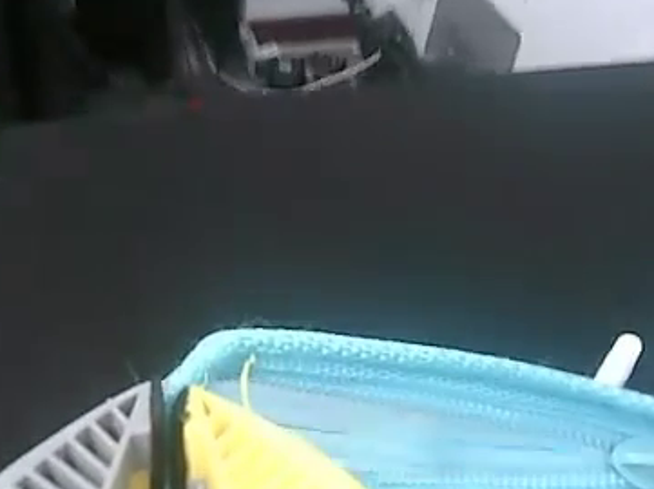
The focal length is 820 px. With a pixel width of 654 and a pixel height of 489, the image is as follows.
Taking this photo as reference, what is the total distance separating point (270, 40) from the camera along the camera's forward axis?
5.812 ft

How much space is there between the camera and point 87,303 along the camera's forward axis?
1.285 ft

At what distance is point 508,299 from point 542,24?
0.98 metres

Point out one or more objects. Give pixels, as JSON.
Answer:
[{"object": "pouch", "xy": [442, 437]}, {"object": "white pen", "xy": [620, 361]}, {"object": "zip slider", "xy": [645, 462]}]

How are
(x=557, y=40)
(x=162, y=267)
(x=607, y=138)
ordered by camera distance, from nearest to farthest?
(x=162, y=267), (x=607, y=138), (x=557, y=40)

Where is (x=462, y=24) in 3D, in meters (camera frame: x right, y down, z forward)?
(0.262, -0.428, 1.647)

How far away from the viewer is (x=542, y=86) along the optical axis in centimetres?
57.5

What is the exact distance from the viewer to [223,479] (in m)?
0.10

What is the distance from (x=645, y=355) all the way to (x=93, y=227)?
0.28m

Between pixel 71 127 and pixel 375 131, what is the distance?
7.37 inches

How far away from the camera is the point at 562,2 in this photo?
1.25 meters

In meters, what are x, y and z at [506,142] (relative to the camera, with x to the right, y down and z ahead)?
(0.110, -0.063, 0.523)

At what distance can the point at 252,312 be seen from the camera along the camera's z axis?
0.40 meters

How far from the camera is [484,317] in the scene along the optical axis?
41.6 cm

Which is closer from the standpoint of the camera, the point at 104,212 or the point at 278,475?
the point at 278,475

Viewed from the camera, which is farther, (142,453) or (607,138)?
(607,138)

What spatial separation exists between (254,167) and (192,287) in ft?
0.33

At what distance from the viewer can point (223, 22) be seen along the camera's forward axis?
1616mm
